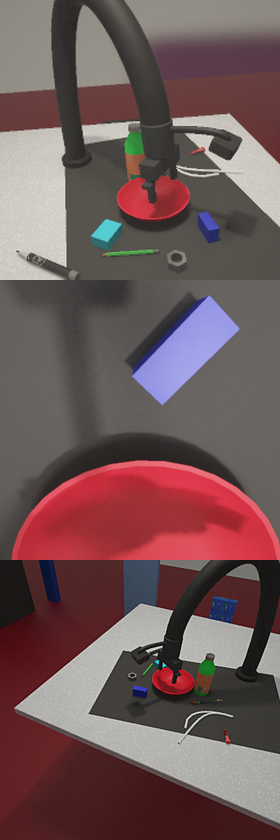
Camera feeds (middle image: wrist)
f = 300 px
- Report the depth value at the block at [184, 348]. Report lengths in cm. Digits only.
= 14.3
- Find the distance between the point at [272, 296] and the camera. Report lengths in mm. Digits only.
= 165
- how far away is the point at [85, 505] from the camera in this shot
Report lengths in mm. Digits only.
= 195
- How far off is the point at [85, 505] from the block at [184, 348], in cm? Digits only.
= 11.7
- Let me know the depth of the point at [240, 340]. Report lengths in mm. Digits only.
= 172
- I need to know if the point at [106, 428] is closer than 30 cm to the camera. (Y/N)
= Y
